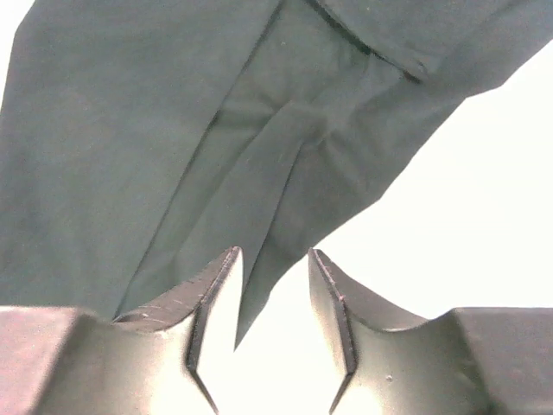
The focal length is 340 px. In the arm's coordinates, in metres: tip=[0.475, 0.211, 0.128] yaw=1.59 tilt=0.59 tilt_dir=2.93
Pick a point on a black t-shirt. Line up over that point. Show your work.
Black t-shirt: pixel (173, 130)
Spot straight below the gripper: (253, 189)
Gap right in the picture: about -0.056 m
Gap up in the picture: about 0.047 m
Picture right, in the arm's axes = (cos(yaw), sin(yaw)) = (cos(1.59), sin(1.59)) = (-0.019, 1.000)
Picture up, in the arm's axes = (-sin(yaw), cos(yaw)) = (-1.000, -0.019)
Move = gap right * picture right + gap up * picture up = -0.056 * (-0.019, 1.000) + 0.047 * (-1.000, -0.019) = (-0.046, -0.057) m
Target = tip + move = (0.475, 0.211) + (-0.046, -0.057) = (0.429, 0.154) m
Distance to move = sqrt((-0.046)^2 + (-0.057)^2) = 0.073 m
Already lined up (within 0.02 m)? 0.073 >= 0.02, so no
